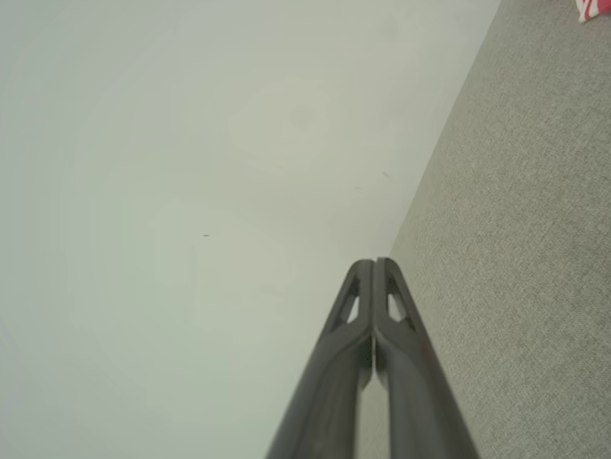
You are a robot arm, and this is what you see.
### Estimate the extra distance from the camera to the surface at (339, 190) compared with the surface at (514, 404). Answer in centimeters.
44.1 cm

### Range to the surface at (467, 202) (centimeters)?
32.4 cm

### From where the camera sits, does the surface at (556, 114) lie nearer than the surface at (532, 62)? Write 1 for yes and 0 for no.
1

